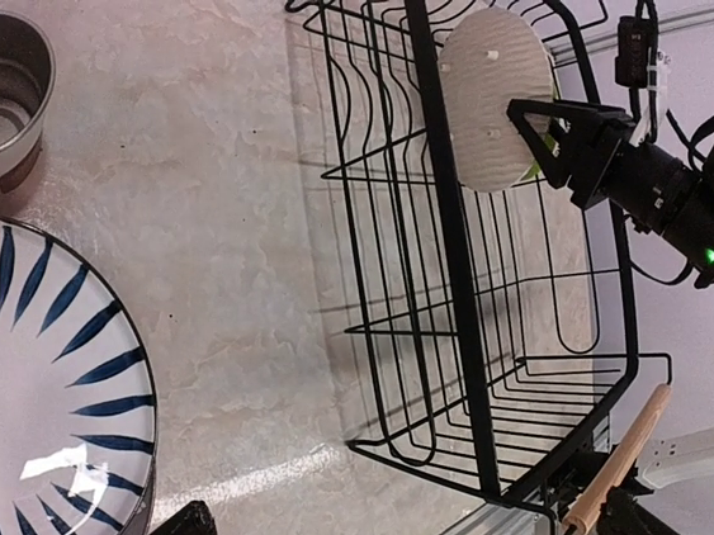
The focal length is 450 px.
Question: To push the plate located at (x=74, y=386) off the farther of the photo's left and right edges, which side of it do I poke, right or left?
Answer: left

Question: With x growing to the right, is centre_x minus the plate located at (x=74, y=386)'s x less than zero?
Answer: no

